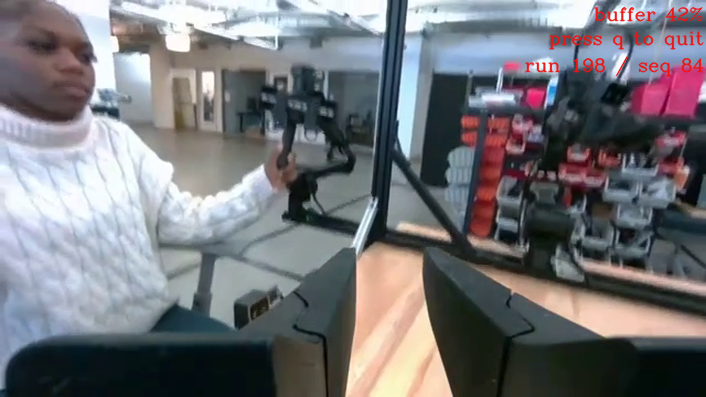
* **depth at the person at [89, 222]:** 1.9 ft.
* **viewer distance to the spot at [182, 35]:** 15.6 ft.
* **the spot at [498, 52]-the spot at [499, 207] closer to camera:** The spot at [499, 207].
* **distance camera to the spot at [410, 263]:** 2.5 ft.
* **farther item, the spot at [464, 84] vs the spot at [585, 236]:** The spot at [464, 84].
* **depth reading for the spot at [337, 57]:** 15.8 ft.
